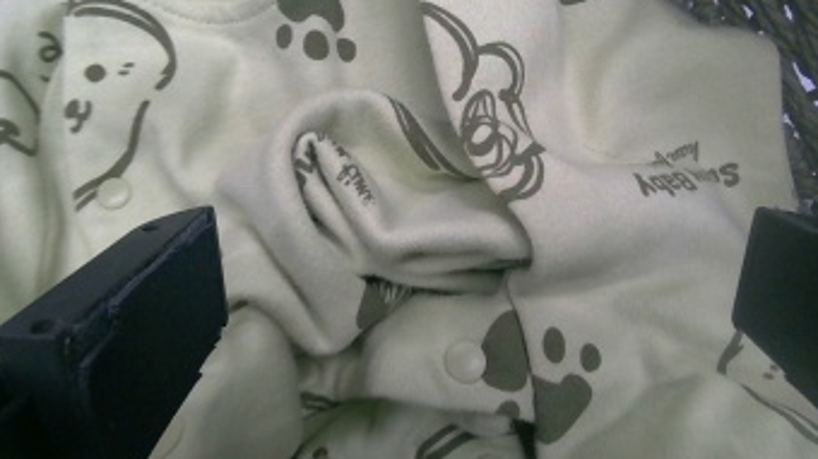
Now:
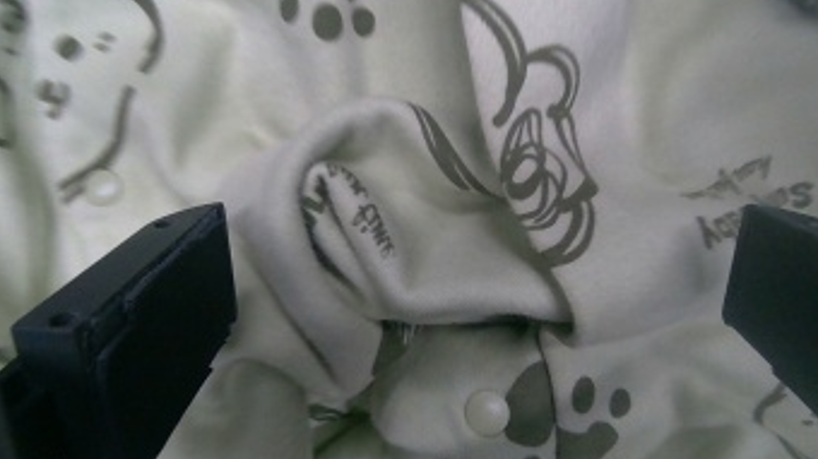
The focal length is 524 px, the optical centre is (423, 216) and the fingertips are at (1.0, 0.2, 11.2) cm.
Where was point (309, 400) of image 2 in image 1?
[299, 374]
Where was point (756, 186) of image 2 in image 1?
[689, 165]
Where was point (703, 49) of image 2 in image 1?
[625, 51]
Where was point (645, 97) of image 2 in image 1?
[585, 96]
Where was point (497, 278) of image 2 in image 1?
[464, 218]
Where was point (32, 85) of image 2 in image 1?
[60, 106]
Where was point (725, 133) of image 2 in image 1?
[655, 121]
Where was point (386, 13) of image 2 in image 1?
[365, 42]
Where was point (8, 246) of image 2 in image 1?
[22, 244]
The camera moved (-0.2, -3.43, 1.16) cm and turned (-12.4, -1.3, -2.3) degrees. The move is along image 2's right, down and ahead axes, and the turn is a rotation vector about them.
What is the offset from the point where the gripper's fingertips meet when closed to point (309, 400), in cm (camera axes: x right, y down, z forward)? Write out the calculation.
Same point in image 1: (299, 374)
Lens distortion: small
With the camera's turn undone = (299, 374) rotated by (12.4, 1.3, 2.3) degrees = (312, 251)
Disparity in y = 251 - 400 = -149 px
Pixels from centre = 251 - 216 = 35 px
Depth = (focal length × move down - pixels from centre × move ahead) / disparity = (524 × (-3.43) - 35 × 1.16) / (-149) = (-1797.32 - 40.6) / (-149) = -1837.92 / (-149) = 12.3 cm
Right of the camera = (x - centre x) × depth / focal length = (309 - 423) × 12.3 / 524 = -2.7 cm
Down from the camera = (y - centre y) × depth / focal length = (400 - 216) × 12.3 / 524 = 4.3 cm
From the fingertips = (right, down, depth) - fingertips = (-2.7, 4.3, 12.3) - (1.0, 0.2, 11.2) = (-3.7, 4.1, 1.1) cm
Would the fingertips close on that exact spot? no
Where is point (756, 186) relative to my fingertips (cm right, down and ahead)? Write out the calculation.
Same point in image 1: (689, 165)
Lens distortion: small
With the camera's turn undone = (689, 165) rotated by (12.4, 1.3, 2.3) degrees = (721, 57)
Disparity in y = 57 - 186 = -129 px
Pixels from centre = 57 - 216 = -159 px
Depth = (focal length × move down - pixels from centre × move ahead) / disparity = (524 × (-3.43) - (-159) × 1.16) / (-129) = (-1797.32 - (-184.44)) / (-129) = -1612.88 / (-129) = 12.5 cm
Right of the camera = (x - centre x) × depth / focal length = (756 - 423) × 12.5 / 524 = 7.9 cm
Down from the camera = (y - centre y) × depth / focal length = (186 - 216) × 12.5 / 524 = -0.7 cm
From the fingertips = (right, down, depth) - fingertips = (7.9, -0.7, 12.5) - (1.0, 0.2, 11.2) = (6.9, -0.9, 1.3) cm
Would the fingertips close on that exact spot? no
